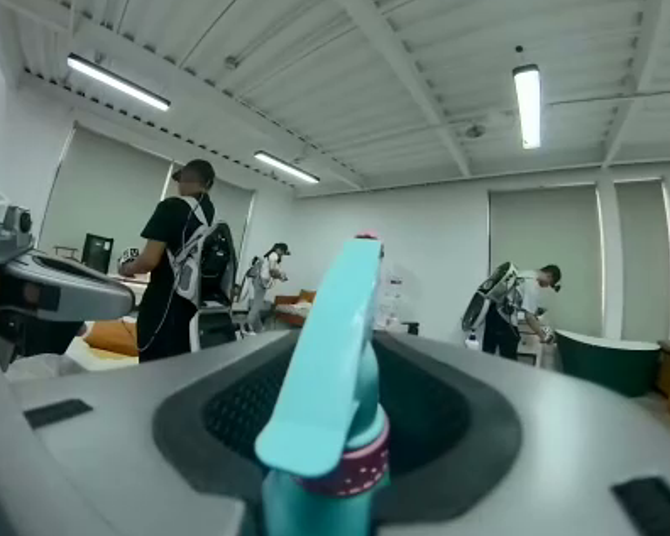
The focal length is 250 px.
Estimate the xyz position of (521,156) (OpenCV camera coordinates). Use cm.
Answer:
(253.8, -138.9, 273.1)

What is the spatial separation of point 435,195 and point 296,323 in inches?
123.84

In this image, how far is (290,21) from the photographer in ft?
4.29

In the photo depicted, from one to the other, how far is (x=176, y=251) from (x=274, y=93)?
2129 mm

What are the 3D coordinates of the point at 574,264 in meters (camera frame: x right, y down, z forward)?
(3.042, 0.119, 2.581)

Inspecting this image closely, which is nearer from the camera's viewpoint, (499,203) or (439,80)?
(439,80)

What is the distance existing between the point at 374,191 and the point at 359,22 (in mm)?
3342

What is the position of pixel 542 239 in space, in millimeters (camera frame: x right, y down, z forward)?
(2762, -258, 2849)

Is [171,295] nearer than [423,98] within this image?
Yes

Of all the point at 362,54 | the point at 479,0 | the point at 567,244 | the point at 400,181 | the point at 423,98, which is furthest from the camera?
the point at 400,181

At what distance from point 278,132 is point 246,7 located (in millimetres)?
1760

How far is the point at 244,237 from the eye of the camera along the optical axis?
5.02 metres

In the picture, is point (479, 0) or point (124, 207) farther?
point (124, 207)

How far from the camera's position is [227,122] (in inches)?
117.06

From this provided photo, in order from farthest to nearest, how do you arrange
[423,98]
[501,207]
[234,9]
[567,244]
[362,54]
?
1. [501,207]
2. [567,244]
3. [423,98]
4. [362,54]
5. [234,9]

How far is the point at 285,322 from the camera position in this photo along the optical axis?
15.181 ft

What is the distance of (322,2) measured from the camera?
3.699 feet

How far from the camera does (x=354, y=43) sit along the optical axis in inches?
57.95

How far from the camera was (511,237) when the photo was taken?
10.207ft

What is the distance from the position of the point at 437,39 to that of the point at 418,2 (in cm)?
35.6

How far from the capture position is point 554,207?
2731 mm

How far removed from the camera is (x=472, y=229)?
3.40 metres

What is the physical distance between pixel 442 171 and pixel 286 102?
2494 millimetres
